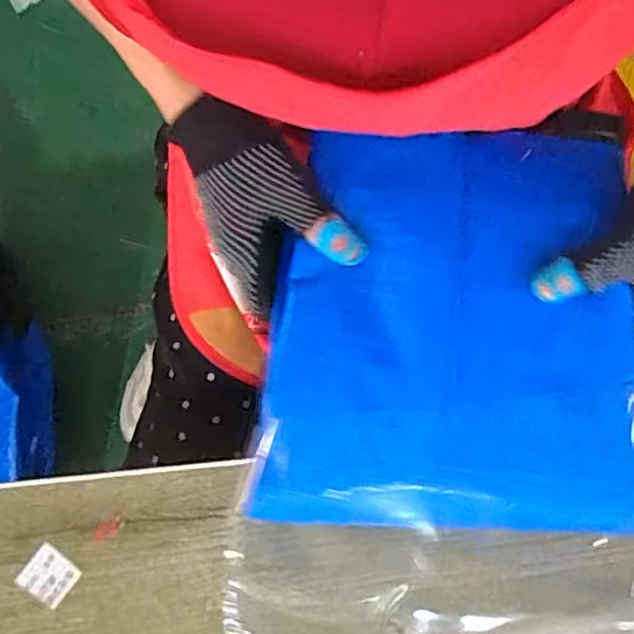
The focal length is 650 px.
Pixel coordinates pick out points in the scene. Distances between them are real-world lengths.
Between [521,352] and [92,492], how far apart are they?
272 millimetres

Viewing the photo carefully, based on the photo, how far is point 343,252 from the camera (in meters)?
0.35

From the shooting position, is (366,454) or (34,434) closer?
(366,454)

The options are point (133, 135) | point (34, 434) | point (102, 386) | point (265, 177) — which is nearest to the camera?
point (265, 177)

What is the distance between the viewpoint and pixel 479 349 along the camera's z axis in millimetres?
328

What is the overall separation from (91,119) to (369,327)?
0.83 m

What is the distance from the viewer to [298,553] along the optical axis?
0.39 m

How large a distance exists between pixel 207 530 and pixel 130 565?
0.05 m

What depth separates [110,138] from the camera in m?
1.01

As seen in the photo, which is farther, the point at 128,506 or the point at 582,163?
the point at 128,506

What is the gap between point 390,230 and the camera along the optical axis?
0.35 metres

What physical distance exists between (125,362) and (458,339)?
25.50 inches

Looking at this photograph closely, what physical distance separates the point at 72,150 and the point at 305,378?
0.81m

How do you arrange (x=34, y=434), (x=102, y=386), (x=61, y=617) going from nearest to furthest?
(x=61, y=617), (x=34, y=434), (x=102, y=386)

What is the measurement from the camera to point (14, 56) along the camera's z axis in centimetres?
101.5

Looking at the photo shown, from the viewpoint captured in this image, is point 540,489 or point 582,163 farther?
point 582,163

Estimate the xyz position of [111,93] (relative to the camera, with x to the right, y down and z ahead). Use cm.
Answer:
(-31.8, -34.6, 101.6)

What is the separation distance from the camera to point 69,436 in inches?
32.73

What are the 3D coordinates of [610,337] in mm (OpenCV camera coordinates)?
(155, 11, 333)

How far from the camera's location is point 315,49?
25.8 cm

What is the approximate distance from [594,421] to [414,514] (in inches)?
4.07

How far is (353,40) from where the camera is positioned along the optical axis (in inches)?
9.85

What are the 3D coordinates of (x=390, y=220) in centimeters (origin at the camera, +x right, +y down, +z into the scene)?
(4.1, -5.3, 35.5)
